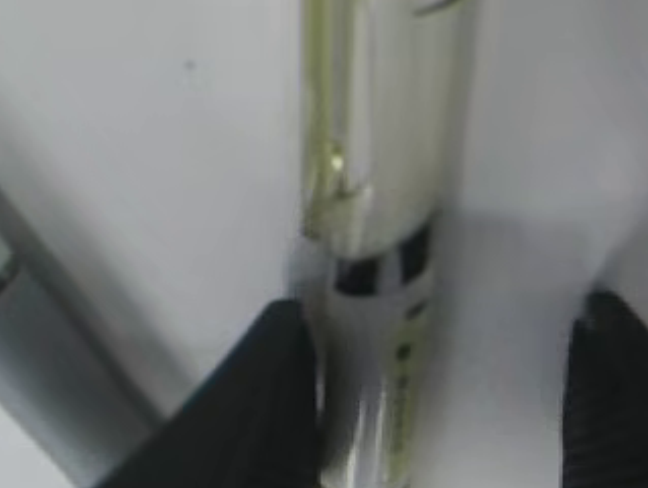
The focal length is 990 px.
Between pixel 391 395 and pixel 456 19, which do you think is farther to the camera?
pixel 391 395

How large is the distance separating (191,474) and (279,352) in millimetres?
22

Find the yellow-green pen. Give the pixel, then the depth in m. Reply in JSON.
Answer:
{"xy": [382, 179], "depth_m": 0.097}

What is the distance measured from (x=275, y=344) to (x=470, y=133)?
1.18 inches

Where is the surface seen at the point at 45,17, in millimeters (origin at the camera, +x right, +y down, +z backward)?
(-29, -24, -107)

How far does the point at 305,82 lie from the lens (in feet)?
0.340

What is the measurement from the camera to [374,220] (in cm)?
9.9

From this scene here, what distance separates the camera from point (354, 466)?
0.394ft

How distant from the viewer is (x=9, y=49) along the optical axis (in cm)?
11.0

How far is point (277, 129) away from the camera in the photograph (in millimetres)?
109

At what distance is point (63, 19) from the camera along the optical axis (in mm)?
107

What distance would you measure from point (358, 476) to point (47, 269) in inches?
1.76

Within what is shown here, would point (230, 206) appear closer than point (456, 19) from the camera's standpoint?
No

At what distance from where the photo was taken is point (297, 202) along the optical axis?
11.4cm

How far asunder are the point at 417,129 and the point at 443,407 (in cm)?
4.7

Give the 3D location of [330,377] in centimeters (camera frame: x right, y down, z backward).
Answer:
(0.1, 1.5, -11.5)

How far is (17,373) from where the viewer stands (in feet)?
0.407
